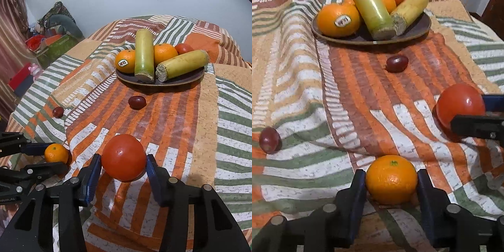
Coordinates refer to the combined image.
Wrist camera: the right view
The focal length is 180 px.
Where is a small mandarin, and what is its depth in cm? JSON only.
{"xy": [391, 178], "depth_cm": 9.9}
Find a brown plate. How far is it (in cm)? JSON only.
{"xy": [415, 31], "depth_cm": 22.9}
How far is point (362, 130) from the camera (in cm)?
13.2
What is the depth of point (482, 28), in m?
0.33
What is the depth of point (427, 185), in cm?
9.5
